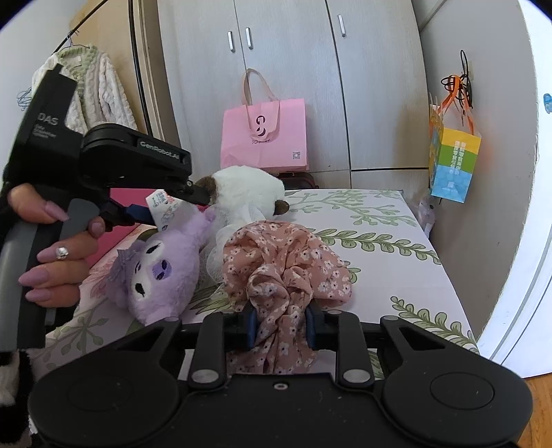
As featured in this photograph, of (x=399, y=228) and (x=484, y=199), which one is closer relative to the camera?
(x=399, y=228)

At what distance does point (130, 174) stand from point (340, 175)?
0.92 m

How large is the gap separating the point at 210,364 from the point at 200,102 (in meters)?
1.07

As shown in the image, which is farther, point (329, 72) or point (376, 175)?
point (376, 175)

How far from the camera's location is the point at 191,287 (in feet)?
0.56

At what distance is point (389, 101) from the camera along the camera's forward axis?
0.78 metres

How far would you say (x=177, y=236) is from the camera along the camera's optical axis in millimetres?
177

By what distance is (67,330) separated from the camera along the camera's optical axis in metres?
0.16

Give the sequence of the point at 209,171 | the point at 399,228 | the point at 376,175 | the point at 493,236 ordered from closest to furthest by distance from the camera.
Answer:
the point at 399,228, the point at 493,236, the point at 376,175, the point at 209,171

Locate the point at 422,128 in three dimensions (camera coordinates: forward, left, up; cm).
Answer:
(81.0, -55.3, 44.8)

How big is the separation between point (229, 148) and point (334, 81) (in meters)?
0.46

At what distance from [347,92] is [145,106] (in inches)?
28.53

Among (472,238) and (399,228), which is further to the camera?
(472,238)

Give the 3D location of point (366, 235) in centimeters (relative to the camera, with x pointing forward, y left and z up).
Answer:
(24.2, -8.5, 0.9)

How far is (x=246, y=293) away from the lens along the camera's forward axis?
0.12 meters

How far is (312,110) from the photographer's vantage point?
0.85 meters

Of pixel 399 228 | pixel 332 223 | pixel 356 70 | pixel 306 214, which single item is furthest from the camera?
pixel 356 70

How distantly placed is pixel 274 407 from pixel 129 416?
3.2cm

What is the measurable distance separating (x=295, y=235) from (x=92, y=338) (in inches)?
7.10

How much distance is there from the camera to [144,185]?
169mm

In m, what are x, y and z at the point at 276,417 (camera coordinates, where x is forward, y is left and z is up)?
(0.044, 0.001, -0.036)

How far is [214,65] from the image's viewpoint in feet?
2.63

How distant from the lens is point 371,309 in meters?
0.16
